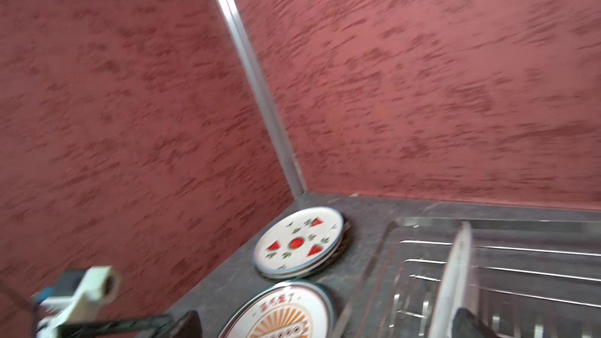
TCP approach distance the dish rack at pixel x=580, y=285 (centimetres) ... 16
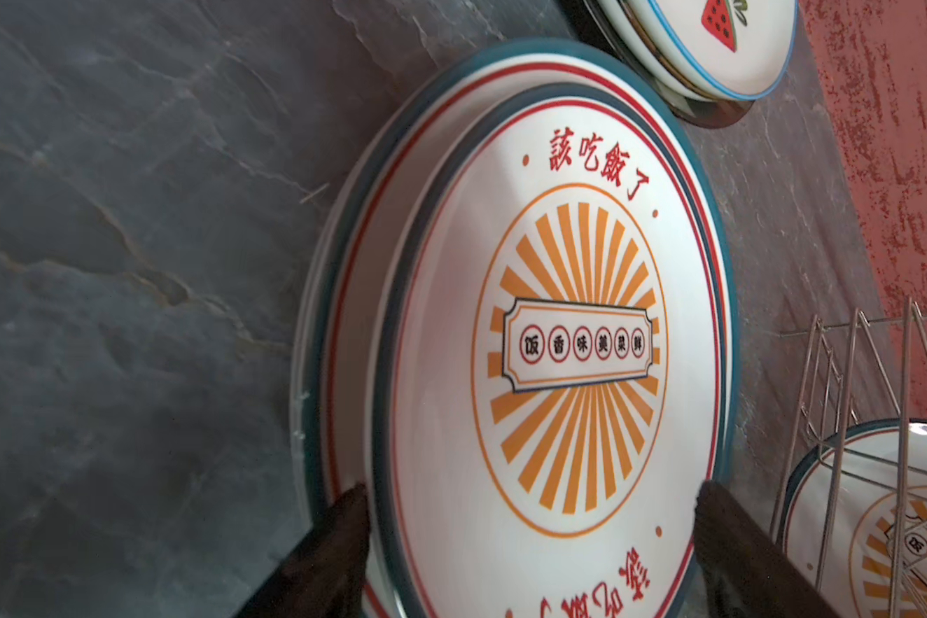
TCP approach distance the round white red-lettered plate at pixel x=554, y=373 (centimetres) ... 6
